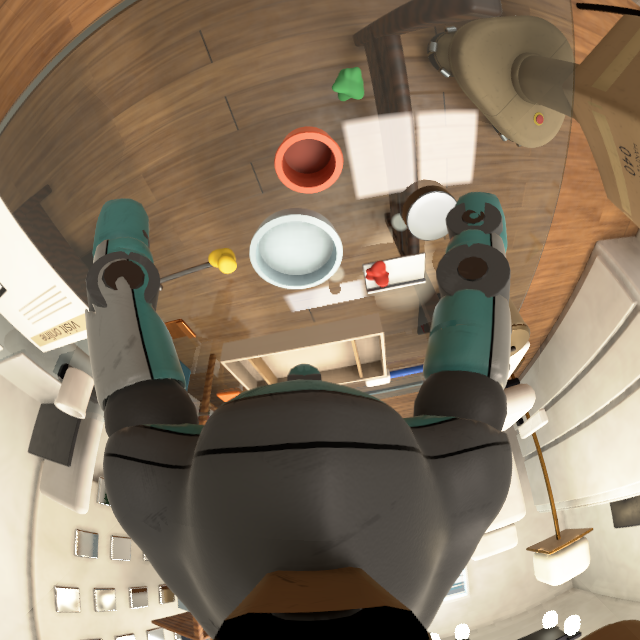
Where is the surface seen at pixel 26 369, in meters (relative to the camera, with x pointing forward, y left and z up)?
(0.537, 0.943, -0.159)

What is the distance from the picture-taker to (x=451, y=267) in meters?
0.076

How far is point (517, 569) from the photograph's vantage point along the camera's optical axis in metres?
2.125

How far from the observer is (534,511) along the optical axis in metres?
2.597

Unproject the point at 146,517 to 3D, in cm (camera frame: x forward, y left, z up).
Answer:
(3.6, 3.3, -3.7)

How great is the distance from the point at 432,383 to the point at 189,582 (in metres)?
0.071

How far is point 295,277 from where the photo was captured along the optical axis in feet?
1.202

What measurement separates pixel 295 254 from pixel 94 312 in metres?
0.299

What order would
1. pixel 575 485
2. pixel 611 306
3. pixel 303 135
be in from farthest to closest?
1. pixel 575 485
2. pixel 611 306
3. pixel 303 135

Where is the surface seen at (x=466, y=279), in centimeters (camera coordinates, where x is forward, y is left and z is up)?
(7.1, -4.1, 1.1)

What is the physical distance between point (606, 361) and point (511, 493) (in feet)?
4.239

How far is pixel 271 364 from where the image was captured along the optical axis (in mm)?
546

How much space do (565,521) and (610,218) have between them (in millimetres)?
4286

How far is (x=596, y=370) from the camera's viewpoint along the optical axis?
1.305 metres

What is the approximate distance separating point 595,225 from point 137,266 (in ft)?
7.068

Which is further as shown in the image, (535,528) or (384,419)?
(535,528)

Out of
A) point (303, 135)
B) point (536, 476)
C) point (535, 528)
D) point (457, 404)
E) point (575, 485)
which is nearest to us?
point (457, 404)

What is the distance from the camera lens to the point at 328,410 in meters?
0.031

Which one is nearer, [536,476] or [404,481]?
[404,481]

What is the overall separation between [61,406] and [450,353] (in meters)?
0.897

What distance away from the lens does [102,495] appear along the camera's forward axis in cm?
109.4

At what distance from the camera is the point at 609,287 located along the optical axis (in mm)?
1105
